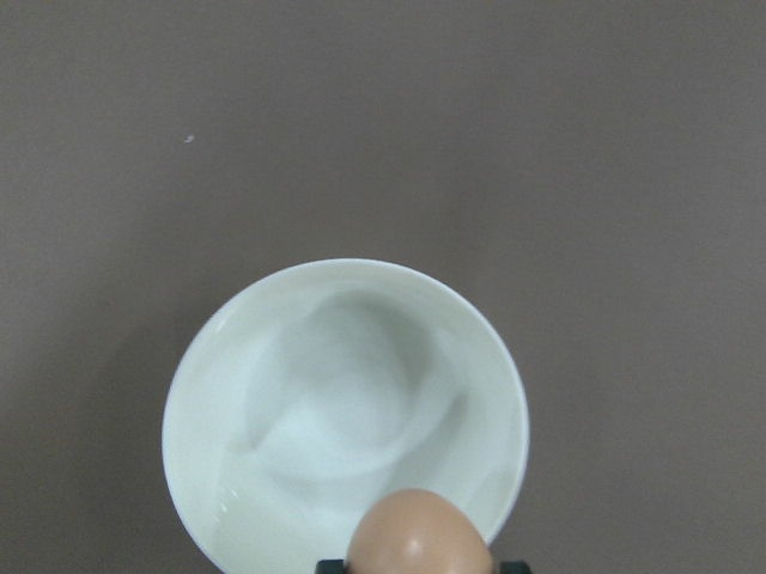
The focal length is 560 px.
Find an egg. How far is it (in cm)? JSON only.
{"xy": [413, 532], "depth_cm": 14.8}
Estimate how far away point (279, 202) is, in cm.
24.1
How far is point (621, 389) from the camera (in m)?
0.251
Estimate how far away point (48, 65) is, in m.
0.234
